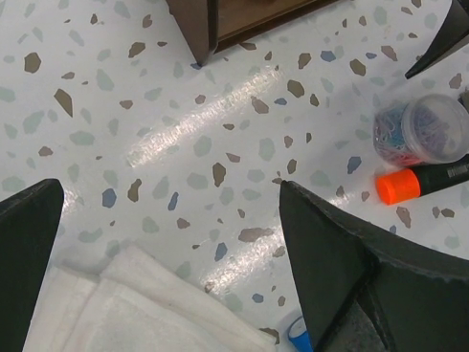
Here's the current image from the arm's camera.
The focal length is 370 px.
Input: Is the highlighter at pixel (420, 180) on the left or right of the gripper as seen in the photo?
Output: right
Input: Is the white cloth at pixel (133, 268) on the left or right of the gripper as seen in the photo?
Output: left
Input: Looking down the gripper's axis, how far ahead of the tips is the highlighter at pixel (420, 180)?
Output: 10.4 centimetres
Input: In the direction the gripper is pointing, how far off is the white cloth at pixel (133, 268)?
Output: 2.7 centimetres
